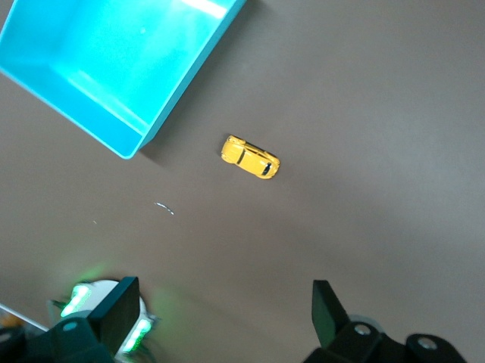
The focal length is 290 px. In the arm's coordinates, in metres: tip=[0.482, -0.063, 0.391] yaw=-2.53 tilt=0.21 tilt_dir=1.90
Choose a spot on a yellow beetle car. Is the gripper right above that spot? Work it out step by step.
Yellow beetle car: at (239, 153)
Spot straight below the gripper: (251, 159)
Error right in the image ≈ -0.021 m
Error up in the image ≈ 0.011 m
Image right, in the arm's axes = (cos(yaw), sin(yaw)) = (cos(-2.53), sin(-2.53)) = (-0.819, -0.574)
Image up, in the arm's axes = (-sin(yaw), cos(yaw)) = (0.574, -0.819)
Move = error right · image right + error up · image up = -0.021 · (-0.819, -0.574) + 0.011 · (0.574, -0.819) = (0.024, 0.003) m
Goal = tip + move = (0.482, -0.063) + (0.024, 0.003) = (0.506, -0.060) m
Length of the move = √(0.024² + 0.003²) = 0.024 m
Lined up (within 0.02 m)? 0.024 ≥ 0.02, so no
